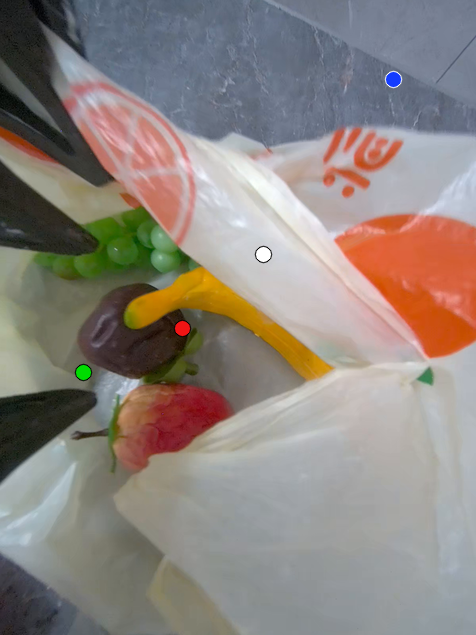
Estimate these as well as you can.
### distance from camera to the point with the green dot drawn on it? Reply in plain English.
About 0.187 m.

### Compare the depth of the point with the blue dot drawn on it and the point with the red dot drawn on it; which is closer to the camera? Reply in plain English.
The point with the red dot drawn on it.

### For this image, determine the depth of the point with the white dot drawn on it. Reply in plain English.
Looks like 0.095 m.

